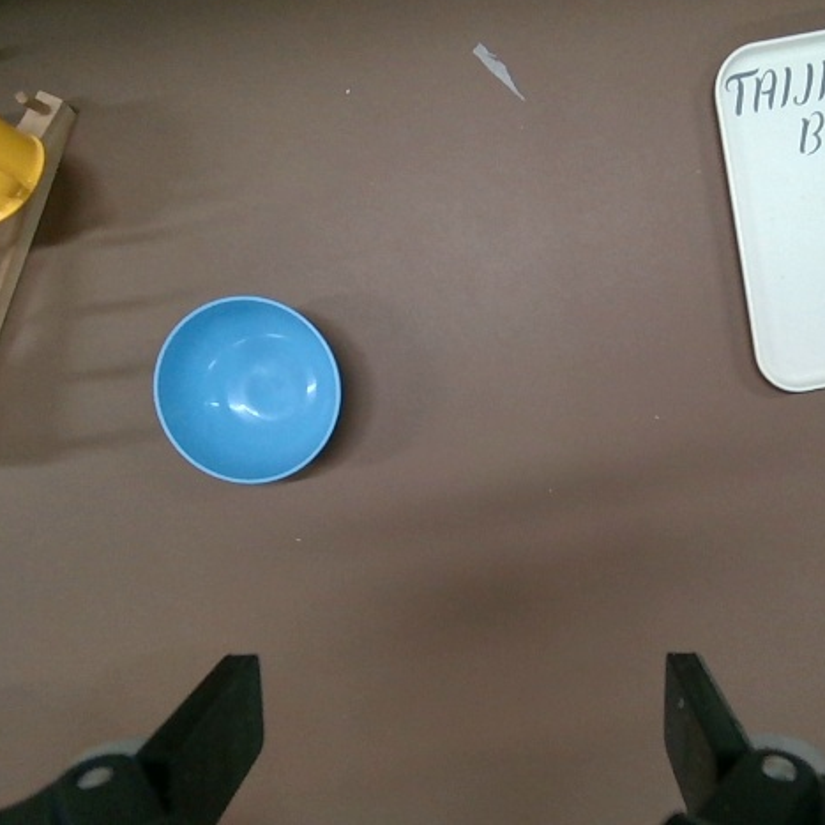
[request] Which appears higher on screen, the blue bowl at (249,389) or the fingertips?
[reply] the blue bowl at (249,389)
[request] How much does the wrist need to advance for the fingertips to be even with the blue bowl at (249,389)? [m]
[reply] 0.365 m
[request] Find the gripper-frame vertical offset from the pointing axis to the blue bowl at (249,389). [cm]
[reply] up: 4.5 cm
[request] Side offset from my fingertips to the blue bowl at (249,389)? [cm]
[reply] left: 18.9 cm
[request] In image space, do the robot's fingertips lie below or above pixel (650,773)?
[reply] above
